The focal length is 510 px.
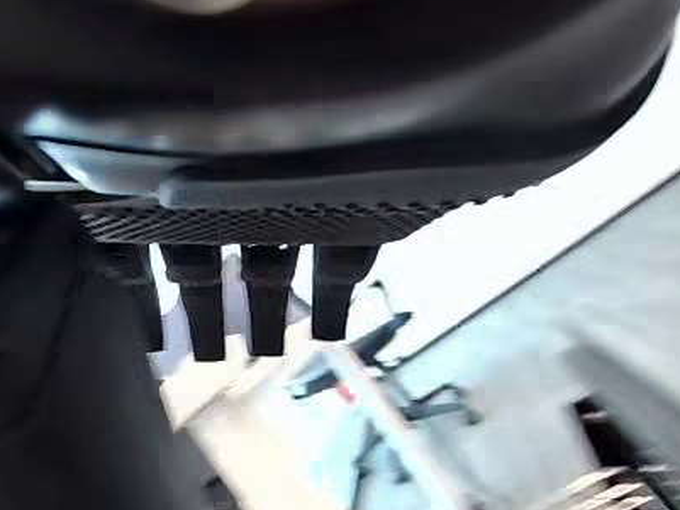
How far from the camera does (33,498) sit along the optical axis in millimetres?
66

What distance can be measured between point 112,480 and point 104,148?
0.173 feet

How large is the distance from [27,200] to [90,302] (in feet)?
0.05

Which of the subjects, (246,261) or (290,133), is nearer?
(290,133)

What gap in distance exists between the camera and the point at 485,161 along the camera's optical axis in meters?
0.07

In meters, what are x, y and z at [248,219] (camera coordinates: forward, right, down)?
(0.082, -0.015, -0.006)

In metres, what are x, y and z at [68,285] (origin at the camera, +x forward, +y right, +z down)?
(0.063, -0.036, 0.004)

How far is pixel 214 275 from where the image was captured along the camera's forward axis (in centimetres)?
14.0

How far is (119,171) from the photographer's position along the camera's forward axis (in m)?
0.06

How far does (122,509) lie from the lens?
7.7 centimetres

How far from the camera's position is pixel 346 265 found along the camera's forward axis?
0.467ft

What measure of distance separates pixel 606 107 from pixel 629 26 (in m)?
0.01

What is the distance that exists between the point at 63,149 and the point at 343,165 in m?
0.03

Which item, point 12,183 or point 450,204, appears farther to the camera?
point 450,204

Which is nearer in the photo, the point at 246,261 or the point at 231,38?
the point at 231,38

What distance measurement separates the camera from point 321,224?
8.6cm

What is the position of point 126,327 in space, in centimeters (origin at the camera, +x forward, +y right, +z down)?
(7.3, -3.2, 1.1)

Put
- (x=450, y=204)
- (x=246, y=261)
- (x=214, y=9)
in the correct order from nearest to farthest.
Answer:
1. (x=214, y=9)
2. (x=450, y=204)
3. (x=246, y=261)

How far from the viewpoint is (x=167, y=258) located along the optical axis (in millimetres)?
127

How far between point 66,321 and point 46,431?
0.01 meters

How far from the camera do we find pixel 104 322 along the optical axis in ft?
0.22

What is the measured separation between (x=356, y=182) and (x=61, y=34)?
36 millimetres

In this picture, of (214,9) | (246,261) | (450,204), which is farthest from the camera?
(246,261)
